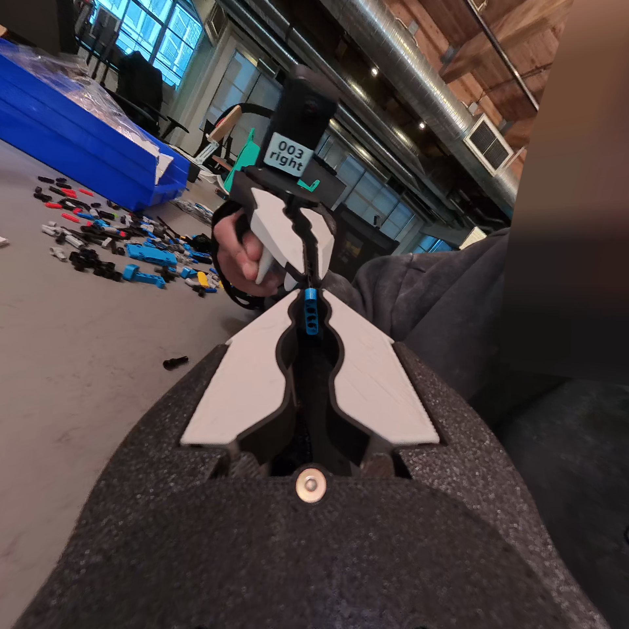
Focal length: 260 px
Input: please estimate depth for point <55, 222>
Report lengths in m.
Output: Roughly 0.288 m.
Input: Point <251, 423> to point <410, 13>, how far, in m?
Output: About 4.756 m apart.
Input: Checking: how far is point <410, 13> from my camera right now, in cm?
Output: Looks like 306.1 cm.
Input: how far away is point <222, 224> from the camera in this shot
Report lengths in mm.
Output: Somewhere near 219 mm.
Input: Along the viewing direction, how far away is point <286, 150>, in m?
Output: 0.242 m, roughly.
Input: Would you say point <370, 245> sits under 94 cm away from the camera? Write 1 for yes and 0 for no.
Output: 0
